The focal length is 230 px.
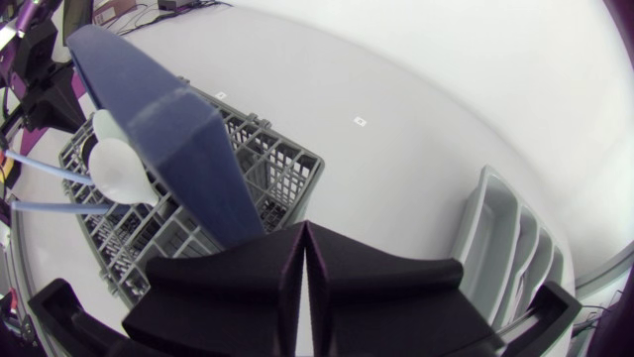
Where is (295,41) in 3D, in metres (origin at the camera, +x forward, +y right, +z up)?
(0.497, -0.031, 0.312)

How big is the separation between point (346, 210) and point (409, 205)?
0.09m

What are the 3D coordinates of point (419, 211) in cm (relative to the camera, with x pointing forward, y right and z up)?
(26.6, 14.6, -5.9)

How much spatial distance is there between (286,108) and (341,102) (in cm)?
9.5

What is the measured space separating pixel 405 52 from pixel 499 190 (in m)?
0.39

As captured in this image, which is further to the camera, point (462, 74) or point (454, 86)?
point (454, 86)

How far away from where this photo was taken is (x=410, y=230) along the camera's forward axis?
0.25 metres

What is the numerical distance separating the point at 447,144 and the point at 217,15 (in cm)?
78.2

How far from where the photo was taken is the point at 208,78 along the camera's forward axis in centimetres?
37.5

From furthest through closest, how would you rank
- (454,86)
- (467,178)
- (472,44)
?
(454,86)
(472,44)
(467,178)

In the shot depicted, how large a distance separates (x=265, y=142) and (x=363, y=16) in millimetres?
515

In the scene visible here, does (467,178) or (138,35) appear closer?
(467,178)

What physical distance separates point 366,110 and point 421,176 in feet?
0.47

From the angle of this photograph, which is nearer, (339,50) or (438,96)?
(438,96)

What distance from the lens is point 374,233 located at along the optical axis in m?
0.24

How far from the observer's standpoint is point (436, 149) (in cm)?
33.7

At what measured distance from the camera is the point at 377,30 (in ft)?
1.55

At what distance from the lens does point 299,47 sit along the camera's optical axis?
0.48m

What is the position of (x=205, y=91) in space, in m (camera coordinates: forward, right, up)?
(0.352, -0.181, 0.133)

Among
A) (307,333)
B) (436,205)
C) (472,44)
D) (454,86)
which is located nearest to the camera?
(307,333)

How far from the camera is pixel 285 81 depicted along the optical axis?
387mm

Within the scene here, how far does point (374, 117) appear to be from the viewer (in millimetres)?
359

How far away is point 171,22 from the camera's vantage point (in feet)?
1.90
